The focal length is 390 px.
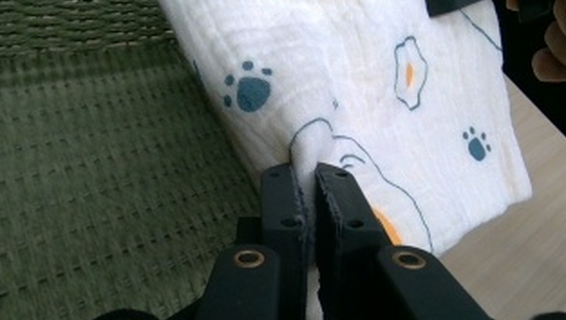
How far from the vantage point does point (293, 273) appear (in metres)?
0.08

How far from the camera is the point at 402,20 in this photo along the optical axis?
167mm

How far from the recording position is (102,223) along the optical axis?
0.886 feet

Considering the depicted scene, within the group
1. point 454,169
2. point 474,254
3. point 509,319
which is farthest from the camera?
point 474,254

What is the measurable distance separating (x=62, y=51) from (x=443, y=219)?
12.96 inches

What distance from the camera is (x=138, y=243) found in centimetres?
27.2

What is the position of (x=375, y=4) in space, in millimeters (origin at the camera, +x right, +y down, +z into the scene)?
(37, -62, 160)

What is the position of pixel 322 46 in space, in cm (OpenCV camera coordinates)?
(1.4, -4.1, 14.5)

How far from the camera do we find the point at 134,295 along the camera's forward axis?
25.2 cm

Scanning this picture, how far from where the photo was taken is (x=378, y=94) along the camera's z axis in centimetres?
16.5

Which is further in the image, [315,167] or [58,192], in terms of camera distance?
[58,192]

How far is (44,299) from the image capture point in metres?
0.23

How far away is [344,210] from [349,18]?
0.10 metres

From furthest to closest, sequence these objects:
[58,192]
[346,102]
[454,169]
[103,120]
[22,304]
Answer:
[103,120]
[58,192]
[22,304]
[454,169]
[346,102]

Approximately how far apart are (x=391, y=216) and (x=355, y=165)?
0.03 meters

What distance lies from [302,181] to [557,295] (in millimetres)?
424

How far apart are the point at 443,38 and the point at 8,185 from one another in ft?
0.93

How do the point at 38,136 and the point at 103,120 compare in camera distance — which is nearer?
the point at 38,136

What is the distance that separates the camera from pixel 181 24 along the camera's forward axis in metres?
0.12

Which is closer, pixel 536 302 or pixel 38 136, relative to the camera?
pixel 38 136

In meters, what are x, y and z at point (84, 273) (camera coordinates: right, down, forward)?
(-0.130, 0.074, 0.248)

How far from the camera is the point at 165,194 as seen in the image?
0.983 feet

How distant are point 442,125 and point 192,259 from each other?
0.626 ft
